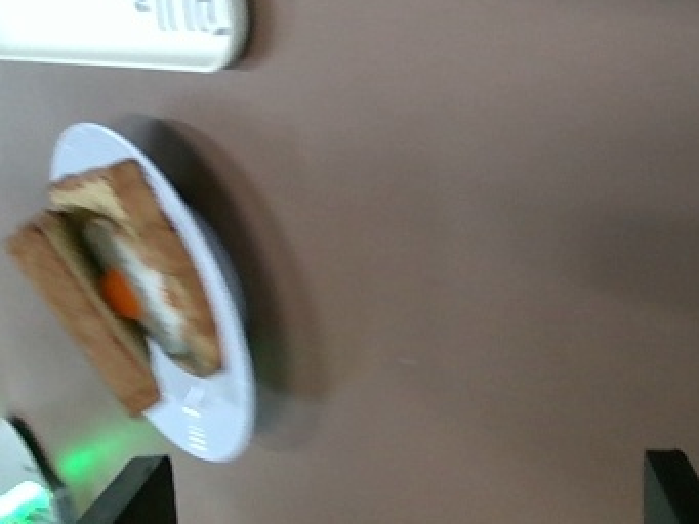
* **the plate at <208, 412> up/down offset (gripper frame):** Down 4.8 inches.
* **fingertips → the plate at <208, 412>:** 14.2 inches.
